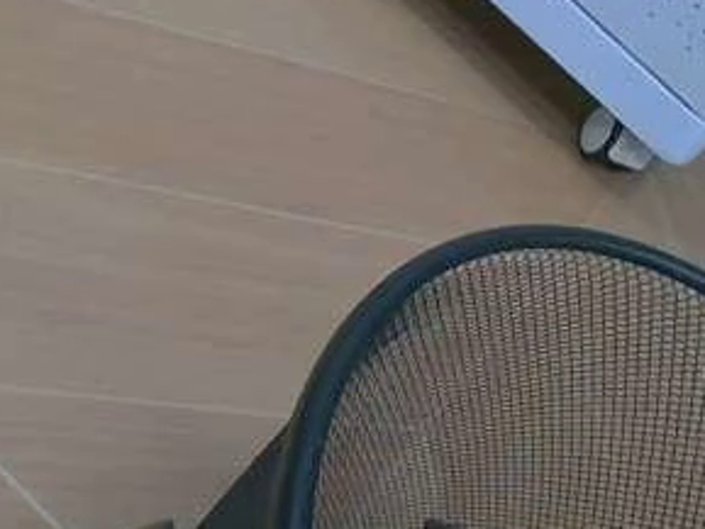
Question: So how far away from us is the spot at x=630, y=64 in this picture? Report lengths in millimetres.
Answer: roughly 717 mm

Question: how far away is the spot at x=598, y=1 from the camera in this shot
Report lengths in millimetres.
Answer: roughly 705 mm

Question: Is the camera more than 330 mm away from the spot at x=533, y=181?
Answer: yes

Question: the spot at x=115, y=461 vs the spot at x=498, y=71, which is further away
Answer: the spot at x=498, y=71

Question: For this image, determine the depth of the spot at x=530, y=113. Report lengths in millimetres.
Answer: roughly 798 mm

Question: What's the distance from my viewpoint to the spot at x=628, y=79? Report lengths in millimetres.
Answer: roughly 721 mm

